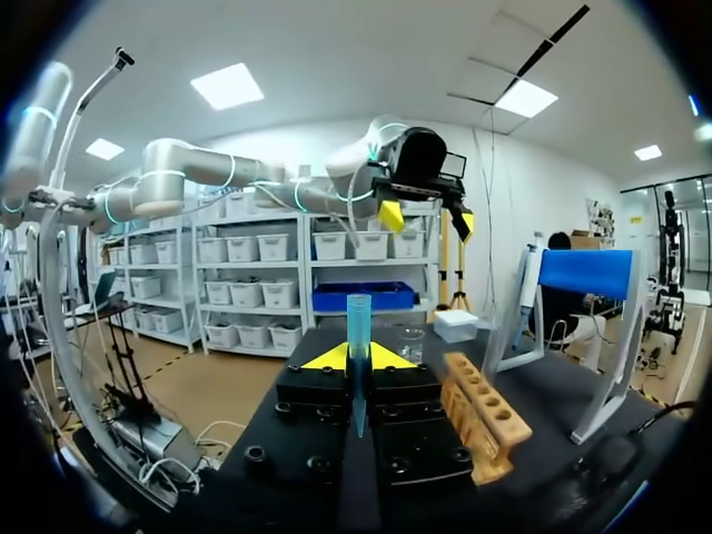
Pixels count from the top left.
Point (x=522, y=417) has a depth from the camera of 0.24 m.
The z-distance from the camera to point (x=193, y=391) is 1.27 m.
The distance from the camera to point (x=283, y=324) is 2.22 m.
